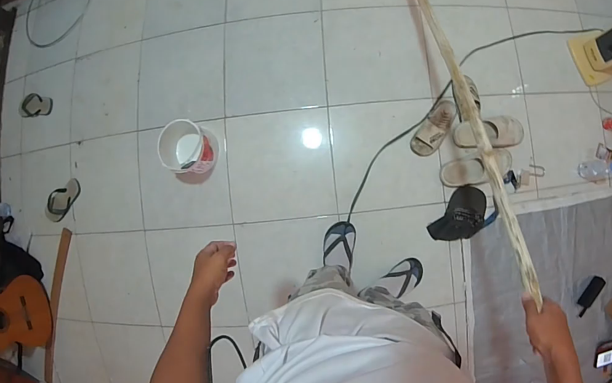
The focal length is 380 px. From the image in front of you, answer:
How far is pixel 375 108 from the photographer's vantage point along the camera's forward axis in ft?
4.528

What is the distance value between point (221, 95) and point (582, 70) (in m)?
1.540

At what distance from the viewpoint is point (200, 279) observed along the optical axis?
1.936 feet

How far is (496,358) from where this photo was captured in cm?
131.0

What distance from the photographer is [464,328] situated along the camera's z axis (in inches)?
52.82

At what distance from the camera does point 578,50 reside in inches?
49.76

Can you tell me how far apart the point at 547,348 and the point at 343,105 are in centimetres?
112.1

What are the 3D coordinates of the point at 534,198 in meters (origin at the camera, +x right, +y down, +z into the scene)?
(0.897, 0.037, 1.314)

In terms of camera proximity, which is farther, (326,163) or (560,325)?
(326,163)

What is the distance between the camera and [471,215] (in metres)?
1.306

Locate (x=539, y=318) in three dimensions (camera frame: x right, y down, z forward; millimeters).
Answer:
(344, 203, 478)

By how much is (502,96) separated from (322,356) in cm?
132.7

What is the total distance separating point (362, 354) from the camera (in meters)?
0.414

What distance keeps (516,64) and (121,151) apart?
1.678m

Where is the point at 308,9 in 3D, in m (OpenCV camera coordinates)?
(-0.017, -0.722, 1.403)

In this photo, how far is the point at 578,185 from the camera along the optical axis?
127.5cm

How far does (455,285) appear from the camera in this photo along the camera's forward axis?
1.359 meters

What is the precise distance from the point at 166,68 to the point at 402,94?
96.4cm

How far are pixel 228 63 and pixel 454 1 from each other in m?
0.956
